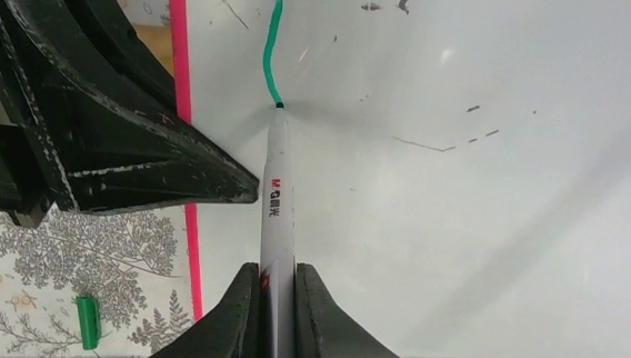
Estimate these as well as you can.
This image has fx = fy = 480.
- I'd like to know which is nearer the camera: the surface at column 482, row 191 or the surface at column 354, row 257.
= surface at column 482, row 191
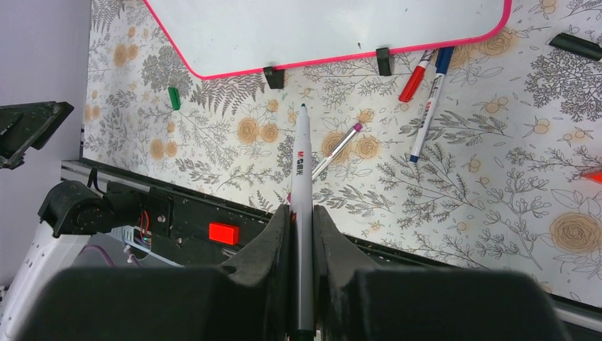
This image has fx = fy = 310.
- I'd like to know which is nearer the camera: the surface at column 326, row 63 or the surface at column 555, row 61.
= surface at column 555, row 61
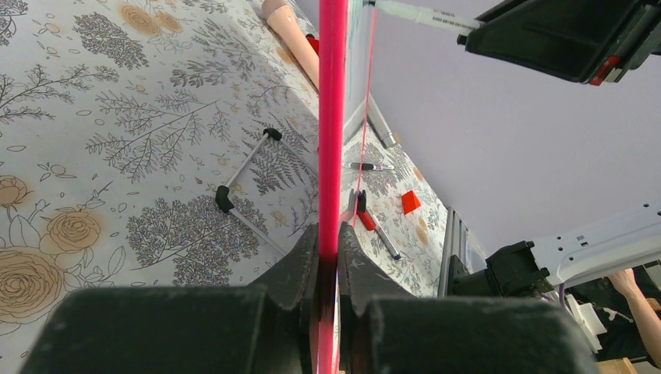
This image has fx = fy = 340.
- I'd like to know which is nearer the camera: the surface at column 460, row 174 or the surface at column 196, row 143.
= surface at column 196, row 143
